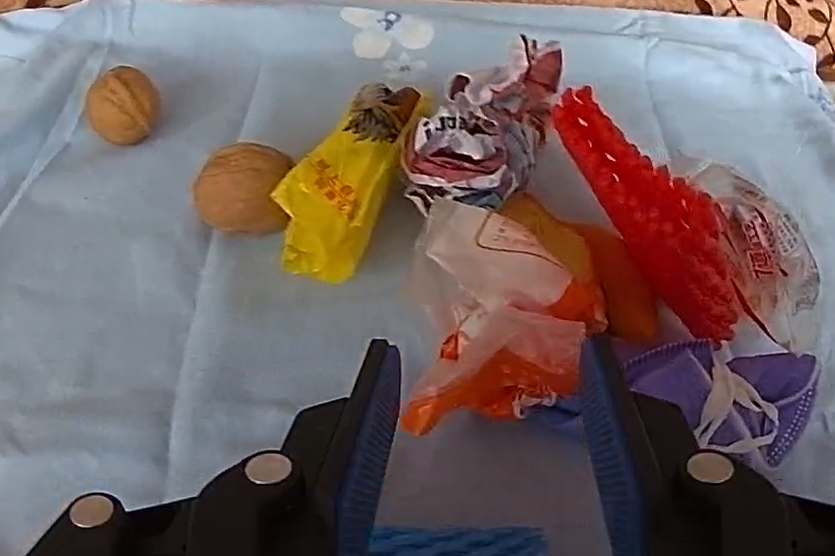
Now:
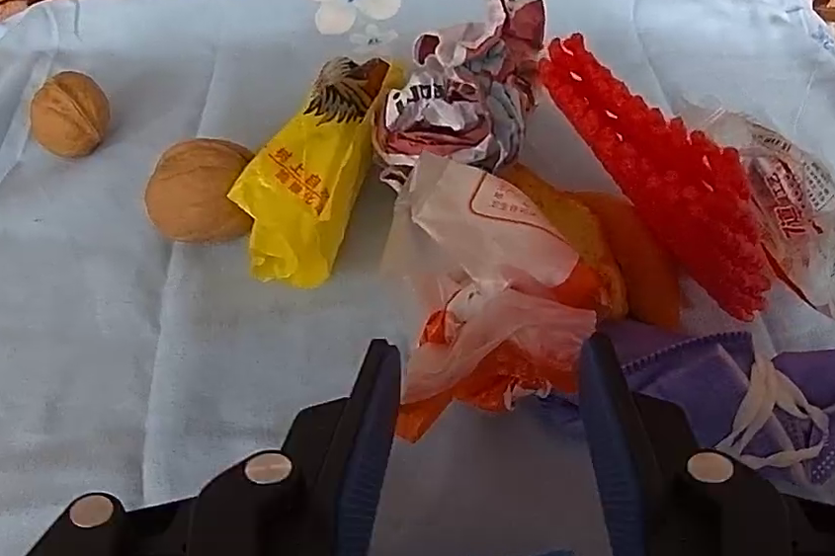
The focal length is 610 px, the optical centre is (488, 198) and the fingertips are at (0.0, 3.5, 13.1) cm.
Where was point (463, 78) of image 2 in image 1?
[486, 114]
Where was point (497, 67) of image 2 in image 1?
[516, 106]
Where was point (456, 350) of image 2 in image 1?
[463, 359]
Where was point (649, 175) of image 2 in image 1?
[636, 211]
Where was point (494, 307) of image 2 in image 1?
[496, 321]
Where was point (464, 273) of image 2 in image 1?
[473, 298]
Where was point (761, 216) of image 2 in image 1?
[734, 256]
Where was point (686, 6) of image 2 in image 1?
[694, 60]
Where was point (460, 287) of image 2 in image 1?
[470, 312]
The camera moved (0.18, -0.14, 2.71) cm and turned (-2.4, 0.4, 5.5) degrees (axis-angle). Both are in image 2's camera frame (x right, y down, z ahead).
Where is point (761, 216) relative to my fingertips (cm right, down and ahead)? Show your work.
Same point in image 1: (734, 256)
Lens distortion: too large to triangulate
Depth ≈ 17.1 cm
Right of the camera ≈ 8.3 cm
Down from the camera ≈ 0.5 cm
Offset = (right, down, depth) − fingertips = (8.3, 0.5, 17.1) − (0.0, 3.5, 13.1) = (8.3, -3.0, 4.0) cm
Would the fingertips close on that exact spot? no
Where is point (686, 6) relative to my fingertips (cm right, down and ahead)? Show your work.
Same point in image 1: (694, 60)
Lens distortion: too large to triangulate
Depth ≈ 31.4 cm
Right of the camera ≈ 11.0 cm
Down from the camera ≈ -10.7 cm
Offset = (right, down, depth) − fingertips = (11.0, -10.7, 31.4) − (0.0, 3.5, 13.1) = (11.0, -14.2, 18.3) cm
Would the fingertips close on that exact spot? no
